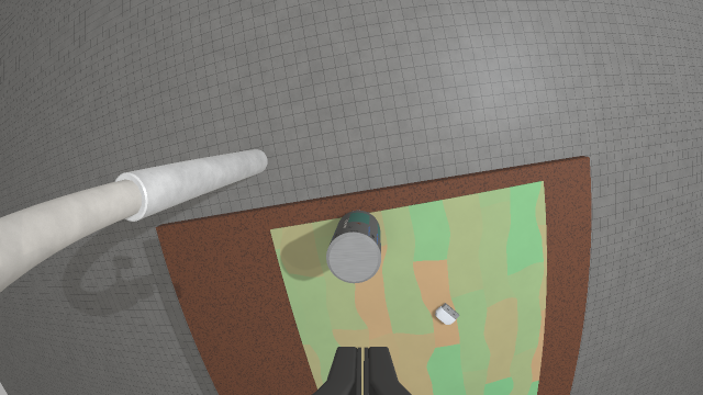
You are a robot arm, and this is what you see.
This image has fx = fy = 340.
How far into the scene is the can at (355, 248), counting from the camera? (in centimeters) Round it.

39 centimeters

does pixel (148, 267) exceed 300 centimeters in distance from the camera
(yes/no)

no

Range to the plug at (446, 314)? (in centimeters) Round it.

52 centimeters

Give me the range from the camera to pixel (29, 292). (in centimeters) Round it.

148 centimeters

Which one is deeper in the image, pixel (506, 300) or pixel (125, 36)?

pixel (125, 36)

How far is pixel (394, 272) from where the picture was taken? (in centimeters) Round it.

52 centimeters

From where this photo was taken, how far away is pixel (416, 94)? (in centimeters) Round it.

112 centimeters

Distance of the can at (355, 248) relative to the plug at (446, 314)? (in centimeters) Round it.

24 centimeters

